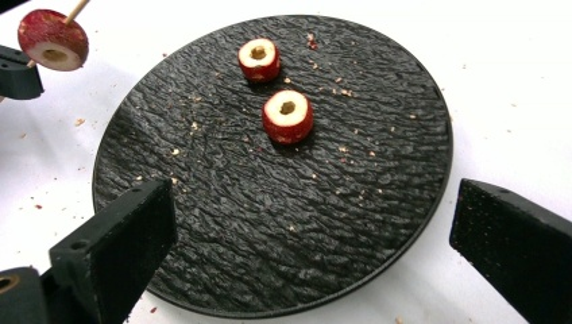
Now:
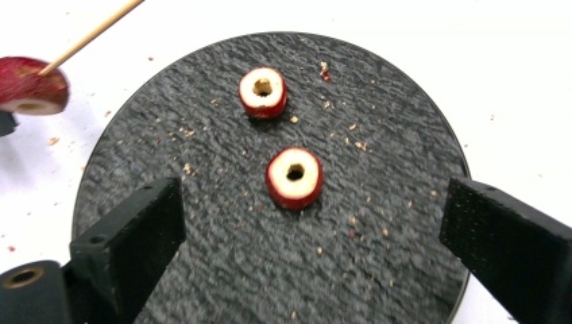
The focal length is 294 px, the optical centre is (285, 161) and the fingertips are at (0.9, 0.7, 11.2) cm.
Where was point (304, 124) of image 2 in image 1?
[295, 83]
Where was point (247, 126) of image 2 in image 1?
[247, 90]
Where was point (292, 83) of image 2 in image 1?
[284, 54]
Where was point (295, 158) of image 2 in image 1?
[287, 97]
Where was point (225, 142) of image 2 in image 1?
[229, 102]
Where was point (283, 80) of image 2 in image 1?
[276, 47]
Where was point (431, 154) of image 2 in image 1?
[409, 92]
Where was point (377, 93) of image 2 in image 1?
[357, 52]
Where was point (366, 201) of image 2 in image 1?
[353, 134]
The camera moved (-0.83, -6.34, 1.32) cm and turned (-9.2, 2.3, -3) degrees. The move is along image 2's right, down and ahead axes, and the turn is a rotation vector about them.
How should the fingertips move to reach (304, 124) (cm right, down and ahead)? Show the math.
In image 1: (295, 83)
Lens distortion: small
Corrected for the turn = (295, 83) rotated by (9.2, -2.3, 3) degrees = (289, 30)
Parallax in y = 30 - 124 = -94 px
Pixels from centre = 30 - 161 = -131 px
Depth = (focal length × move down - pixels from centre × move ahead) / parallax = (294 × (-6.34) - (-131) × 1.32) / (-94) = (-1863.96 - (-172.92)) / (-94) = -1691.04 / (-94) = 18.0 cm
Right of the camera = (x - centre x) × depth / focal length = (304 - 285) × 18.0 / 294 = 1.2 cm
Down from the camera = (y - centre y) × depth / focal length = (124 - 161) × 18.0 / 294 = -2.3 cm
From the fingertips = (right, down, depth) - fingertips = (1.2, -2.3, 18.0) - (0.9, 0.7, 11.2) = (0.3, -3.0, 6.8) cm
Is that point where the fingertips would close? no
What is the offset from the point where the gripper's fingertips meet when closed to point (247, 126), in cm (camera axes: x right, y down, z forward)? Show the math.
In image 1: (247, 90)
Lens distortion: small
Corrected for the turn = (247, 90) rotated by (9.2, -2.3, 3) degrees = (238, 35)
Parallax in y = 35 - 126 = -91 px
Pixels from centre = 35 - 161 = -126 px
Depth = (focal length × move down - pixels from centre × move ahead) / parallax = (294 × (-6.34) - (-126) × 1.32) / (-91) = (-1863.96 - (-166.32)) / (-91) = -1697.64 / (-91) = 18.7 cm
Right of the camera = (x - centre x) × depth / focal length = (247 - 285) × 18.7 / 294 = -2.4 cm
Down from the camera = (y - centre y) × depth / focal length = (126 - 161) × 18.7 / 294 = -2.2 cm
From the fingertips = (right, down, depth) - fingertips = (-2.4, -2.2, 18.7) - (0.9, 0.7, 11.2) = (-3.3, -2.9, 7.5) cm
Is that point where the fingertips would close? no
